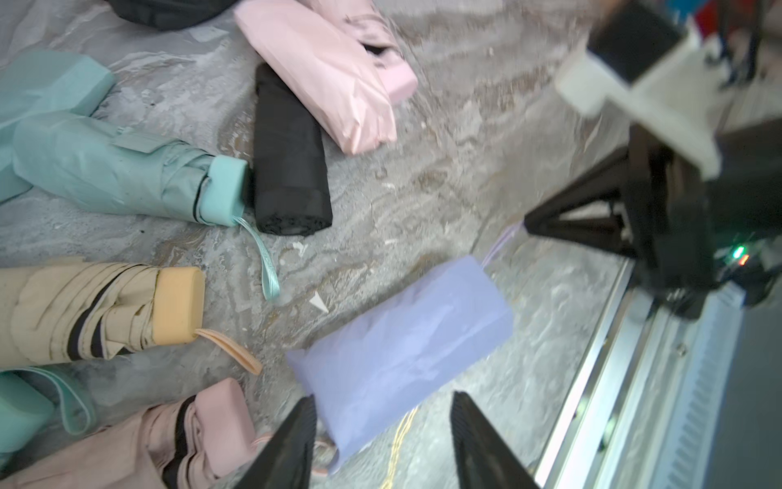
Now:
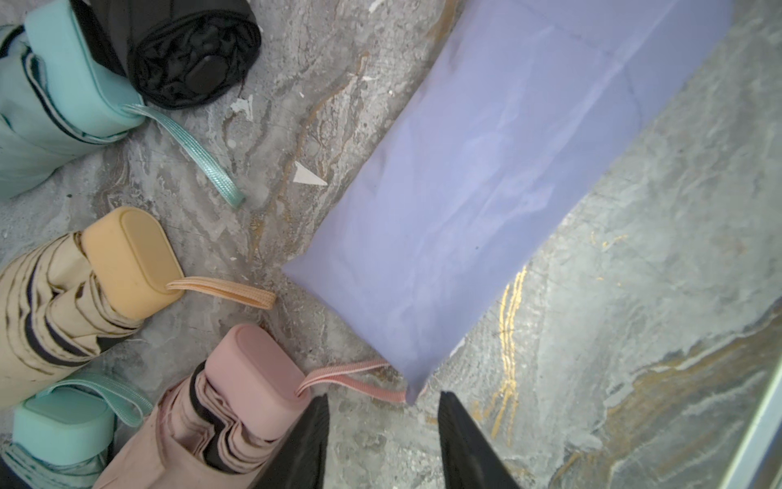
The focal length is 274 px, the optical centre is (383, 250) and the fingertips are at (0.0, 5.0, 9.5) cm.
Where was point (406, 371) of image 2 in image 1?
[342, 448]
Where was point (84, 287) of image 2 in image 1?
[143, 308]
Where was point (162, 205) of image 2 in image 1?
[213, 272]
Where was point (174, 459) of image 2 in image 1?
[140, 467]
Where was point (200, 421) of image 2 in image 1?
[171, 443]
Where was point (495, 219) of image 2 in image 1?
[411, 376]
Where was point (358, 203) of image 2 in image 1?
[349, 338]
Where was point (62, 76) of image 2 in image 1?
[216, 192]
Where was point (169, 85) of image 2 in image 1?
[272, 226]
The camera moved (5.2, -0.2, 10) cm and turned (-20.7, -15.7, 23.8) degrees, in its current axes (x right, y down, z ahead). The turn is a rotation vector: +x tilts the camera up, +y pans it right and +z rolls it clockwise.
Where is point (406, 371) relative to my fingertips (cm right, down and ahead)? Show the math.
Same point in image 1: (342, 448)
Lens distortion: small, but non-square pixels can throw off triangulation
Estimated depth ~ 10.9 cm
Right of the camera ~ 0.9 cm
Down from the camera ~ 4.5 cm
From the fingertips = (right, down, depth) - fingertips = (0.9, 4.5, 10.9) - (0.0, 5.0, 9.5) = (0.9, -0.5, 1.4) cm
Between the fingers? maybe
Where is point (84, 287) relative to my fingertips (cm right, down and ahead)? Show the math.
Same point in image 1: (143, 308)
Lens distortion: small
With the camera's turn undone = (143, 308) rotated by (20.7, 15.7, -23.8) degrees = (275, 269)
Shift in x = 275 - 84 = 191 px
Pixels from centre = 275 - 383 = -108 px
Depth = (focal length * move right - pixels from centre * move ahead) / shift = (274 * 5.2 - (-108) * 10) / 191 = (1424.8 - (-1080)) / 191 = 2504.8 / 191 = 13.1 cm
Right of the camera ~ -14.3 cm
Down from the camera ~ 1.6 cm
From the fingertips = (right, down, depth) - fingertips = (-14.3, 1.6, 13.1) - (0.0, 5.0, 9.5) = (-14.3, -3.4, 3.6) cm
Between the fingers? no
